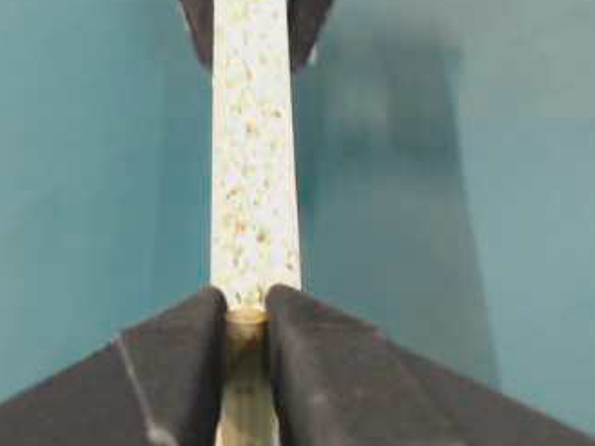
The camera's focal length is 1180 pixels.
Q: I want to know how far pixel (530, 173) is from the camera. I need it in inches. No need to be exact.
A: From the look of it, pixel (530, 173) is 12 inches from the camera.
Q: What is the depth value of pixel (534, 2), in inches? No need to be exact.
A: Relative to the camera, pixel (534, 2) sits at a depth of 14 inches.
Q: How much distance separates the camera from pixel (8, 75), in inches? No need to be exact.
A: The scene depth at pixel (8, 75) is 13 inches.
